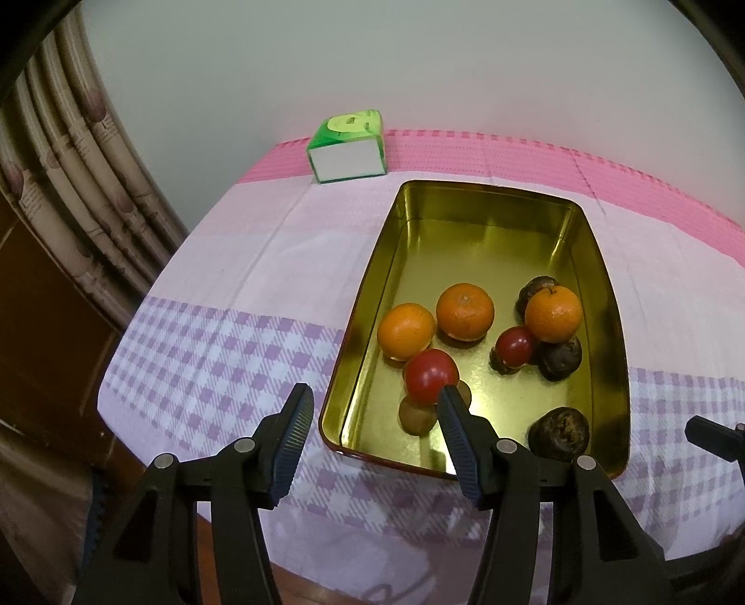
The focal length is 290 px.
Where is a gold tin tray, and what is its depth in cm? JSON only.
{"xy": [446, 234], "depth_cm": 26.6}
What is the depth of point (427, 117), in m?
0.402
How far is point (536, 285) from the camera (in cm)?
19.4
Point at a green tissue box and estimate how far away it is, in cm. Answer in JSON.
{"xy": [348, 148], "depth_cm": 31.9}
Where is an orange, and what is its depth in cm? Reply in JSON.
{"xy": [464, 309], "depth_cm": 18.3}
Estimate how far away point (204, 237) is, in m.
0.347
